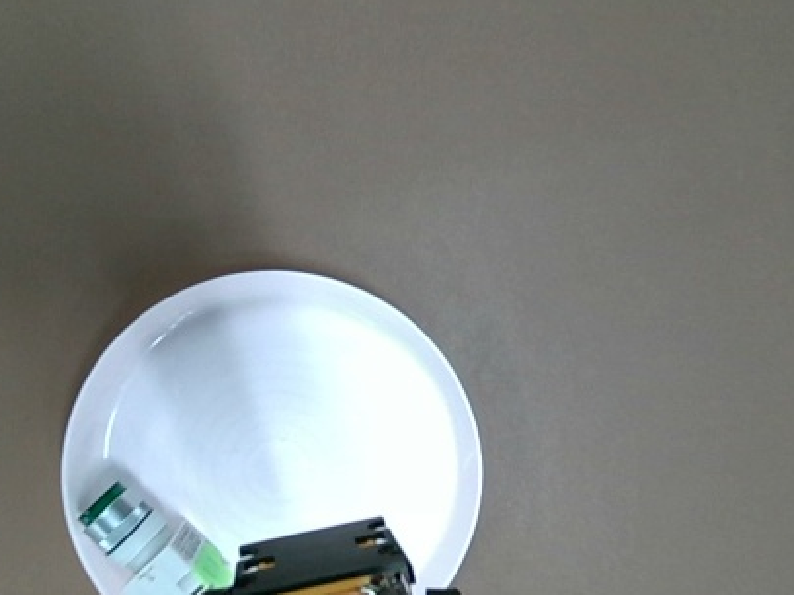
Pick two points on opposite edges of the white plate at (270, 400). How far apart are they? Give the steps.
Physical size ≈ 18.2 cm
Edge pixels: (63, 489), (471, 413)
Size in the image = √((471 − 63)² + (489 − 413)²) = 415 px
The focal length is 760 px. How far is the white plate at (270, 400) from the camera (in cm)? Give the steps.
Depth = focal length × physical size ÷ size in the image = 760 × 18.2 ÷ 415 = 33.3 cm
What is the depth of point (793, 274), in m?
0.363
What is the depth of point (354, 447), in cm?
35.0
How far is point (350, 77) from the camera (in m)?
0.337
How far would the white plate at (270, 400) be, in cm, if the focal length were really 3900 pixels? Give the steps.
Depth = focal length × physical size ÷ size in the image = 3900 × 18.2 ÷ 415 = 171.0 cm
